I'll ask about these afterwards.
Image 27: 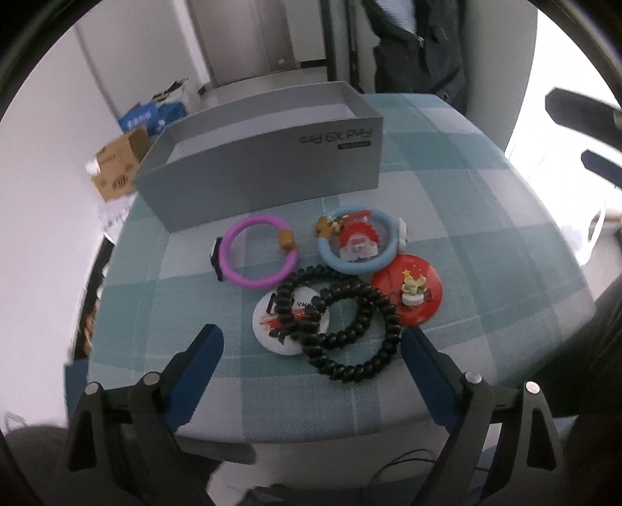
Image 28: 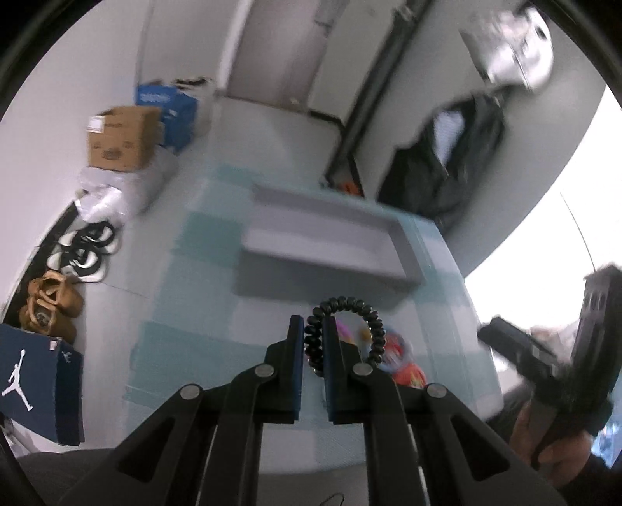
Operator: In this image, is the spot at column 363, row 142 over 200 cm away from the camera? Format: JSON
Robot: {"result": false}
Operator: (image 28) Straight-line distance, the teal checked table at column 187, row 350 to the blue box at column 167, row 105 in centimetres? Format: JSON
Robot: {"result_cm": 115.6}
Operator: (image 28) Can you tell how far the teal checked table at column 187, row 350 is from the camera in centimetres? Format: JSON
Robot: {"result_cm": 16.7}
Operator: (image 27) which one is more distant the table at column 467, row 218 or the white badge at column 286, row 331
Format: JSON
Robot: {"result": "table"}
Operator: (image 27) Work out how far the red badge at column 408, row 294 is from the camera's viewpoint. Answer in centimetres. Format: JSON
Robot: {"result_cm": 11.9}
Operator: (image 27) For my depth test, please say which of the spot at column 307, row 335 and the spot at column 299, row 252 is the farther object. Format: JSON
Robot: {"result": "spot at column 299, row 252"}
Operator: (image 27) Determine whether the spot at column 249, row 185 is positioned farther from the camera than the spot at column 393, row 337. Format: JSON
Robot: {"result": true}
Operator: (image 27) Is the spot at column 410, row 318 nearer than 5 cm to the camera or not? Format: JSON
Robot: {"result": false}
